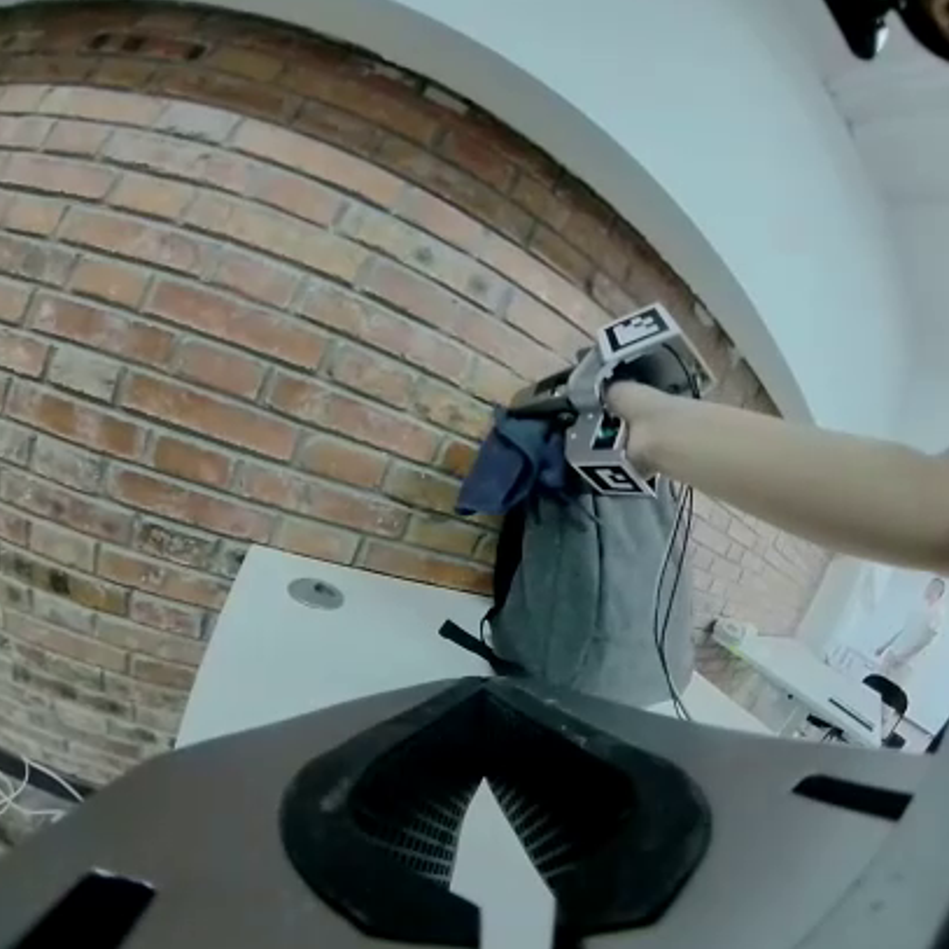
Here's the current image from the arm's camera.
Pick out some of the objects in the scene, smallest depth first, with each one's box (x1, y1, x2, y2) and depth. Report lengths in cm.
white table: [177, 546, 767, 746]; 26.2 cm
gray backpack: [487, 480, 695, 707]; 32.2 cm

